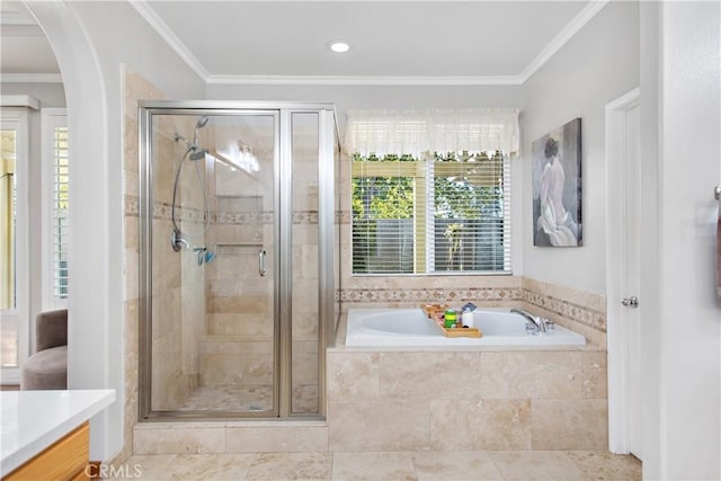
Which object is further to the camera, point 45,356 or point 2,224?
point 2,224

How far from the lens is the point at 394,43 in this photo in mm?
2865

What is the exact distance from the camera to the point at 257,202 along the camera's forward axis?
2.46 meters

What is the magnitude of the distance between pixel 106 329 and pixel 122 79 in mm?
1291

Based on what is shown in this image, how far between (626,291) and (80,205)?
2864mm

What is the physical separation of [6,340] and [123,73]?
8.55 feet

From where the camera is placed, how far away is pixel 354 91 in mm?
3523

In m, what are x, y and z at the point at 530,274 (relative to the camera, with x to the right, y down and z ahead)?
(1.36, 0.27, 3.42)

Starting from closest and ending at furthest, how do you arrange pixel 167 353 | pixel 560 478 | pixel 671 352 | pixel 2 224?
pixel 671 352 → pixel 560 478 → pixel 167 353 → pixel 2 224

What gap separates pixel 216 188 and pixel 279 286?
68 centimetres

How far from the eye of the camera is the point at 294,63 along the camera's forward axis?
320 cm

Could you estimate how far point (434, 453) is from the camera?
91.9 inches

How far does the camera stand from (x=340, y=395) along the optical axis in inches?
93.0

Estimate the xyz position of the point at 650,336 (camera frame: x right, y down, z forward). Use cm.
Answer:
(83, 27, 123)

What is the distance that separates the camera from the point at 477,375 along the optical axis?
2377 mm

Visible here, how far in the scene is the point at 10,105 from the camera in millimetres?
3340

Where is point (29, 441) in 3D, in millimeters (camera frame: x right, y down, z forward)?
(-640, 388, 828)

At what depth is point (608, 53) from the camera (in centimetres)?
234

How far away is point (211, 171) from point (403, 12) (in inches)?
57.4

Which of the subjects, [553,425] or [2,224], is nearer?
[553,425]

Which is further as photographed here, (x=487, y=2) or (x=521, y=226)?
(x=521, y=226)

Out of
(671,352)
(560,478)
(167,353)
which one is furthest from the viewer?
(167,353)

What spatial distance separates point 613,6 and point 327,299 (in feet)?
7.35
